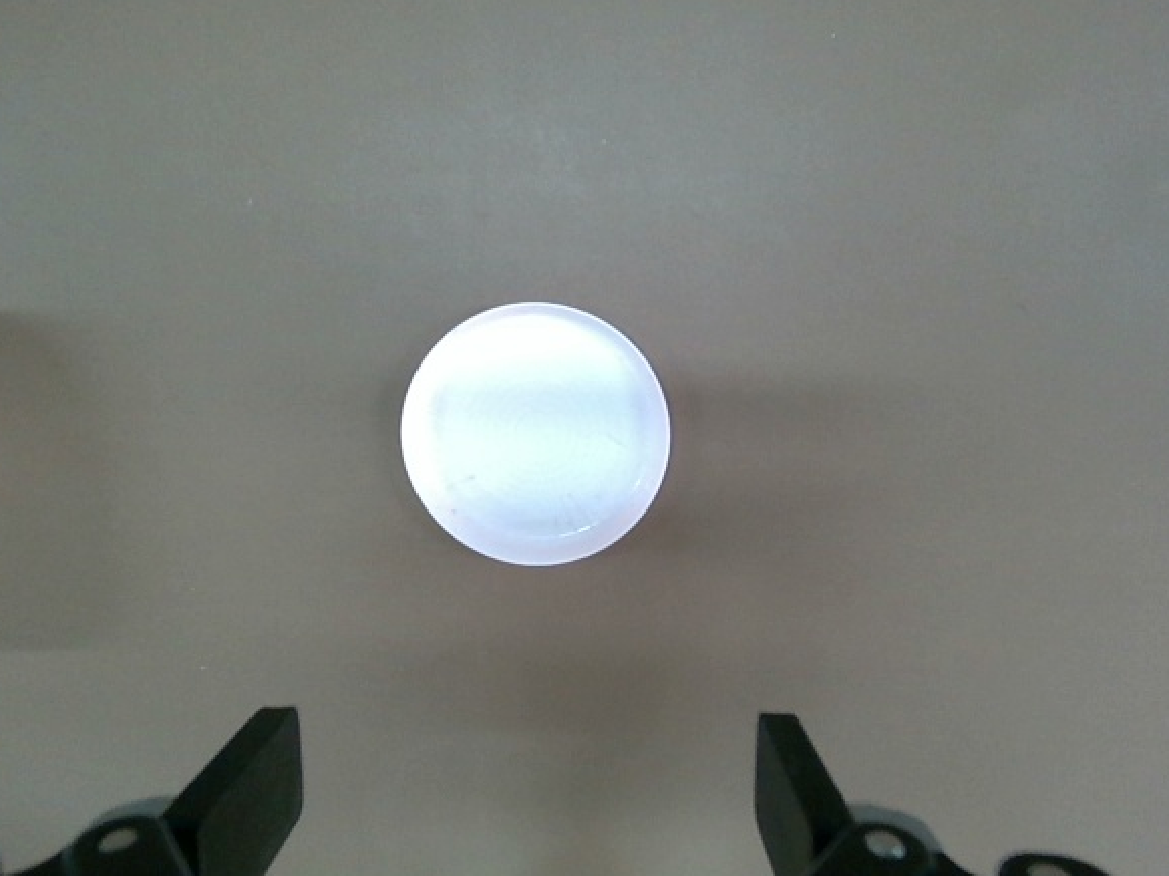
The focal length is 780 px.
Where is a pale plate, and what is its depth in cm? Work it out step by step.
Position in the image: (536, 431)
Opposite edges: (401, 433), (671, 433)
Apparent span = 671 - 401 = 270 px
Real span ≈ 18.5 cm
Depth = focal length · real span / apparent span = 780 · 18.5 / 270 = 53.4 cm
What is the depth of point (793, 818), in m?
0.120
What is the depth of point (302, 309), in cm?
53.5
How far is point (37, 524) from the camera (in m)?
0.571
